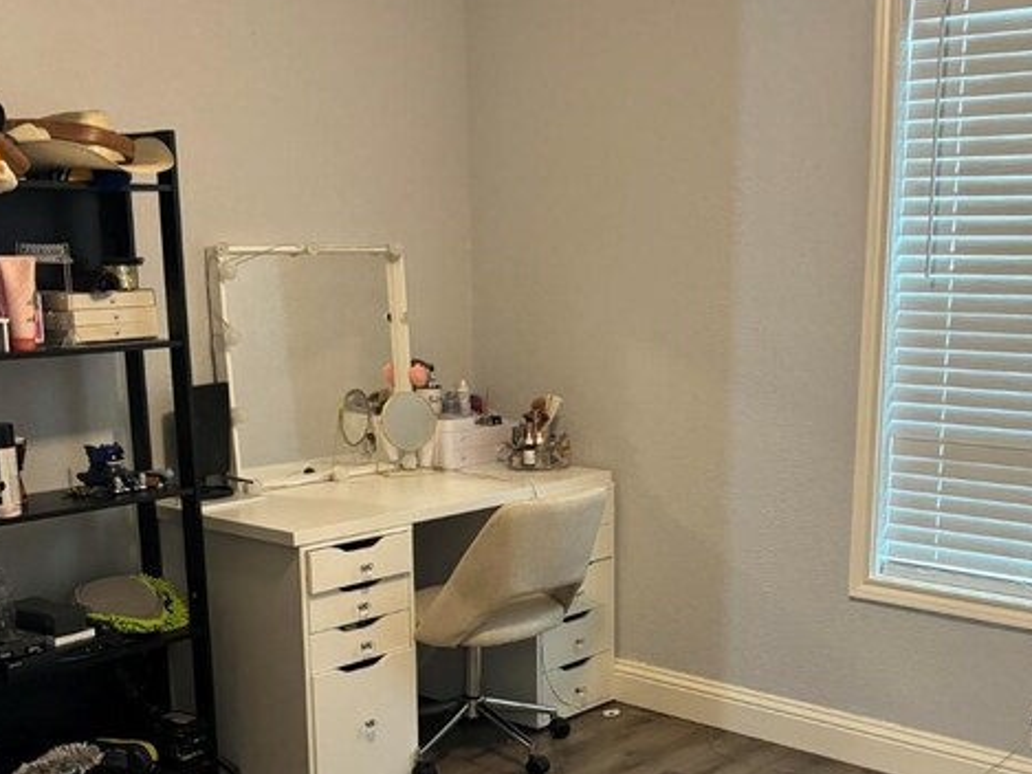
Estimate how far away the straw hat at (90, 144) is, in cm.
304.1
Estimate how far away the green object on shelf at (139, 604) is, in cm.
341.6
